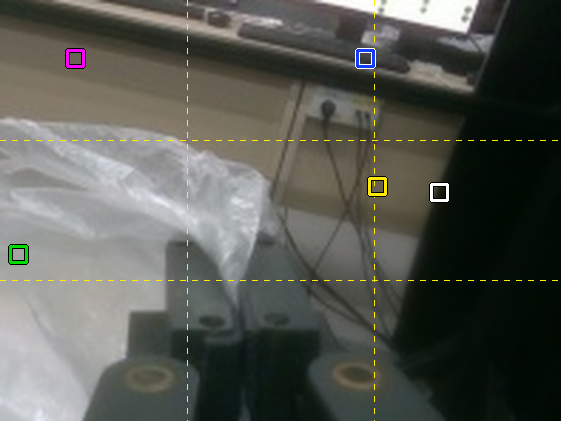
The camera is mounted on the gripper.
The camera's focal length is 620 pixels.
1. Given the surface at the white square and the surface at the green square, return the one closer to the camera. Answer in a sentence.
The surface at the green square is nearer the lens.
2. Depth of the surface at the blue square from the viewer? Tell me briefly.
Depth: 1.63m.
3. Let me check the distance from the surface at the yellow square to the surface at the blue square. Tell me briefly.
Looks like 0.34m.
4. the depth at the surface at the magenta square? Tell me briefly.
Roughly 1.60m.
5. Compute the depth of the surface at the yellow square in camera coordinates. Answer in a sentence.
It's 1.75m away.
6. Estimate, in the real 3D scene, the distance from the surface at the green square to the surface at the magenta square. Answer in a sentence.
My estimate is 1.58m.
